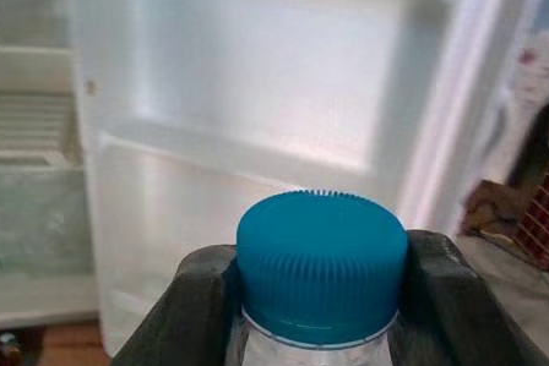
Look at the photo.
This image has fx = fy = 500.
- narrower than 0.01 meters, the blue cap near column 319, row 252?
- no
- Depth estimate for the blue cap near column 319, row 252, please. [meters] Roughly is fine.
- The blue cap near column 319, row 252 sits about 0.08 meters away.
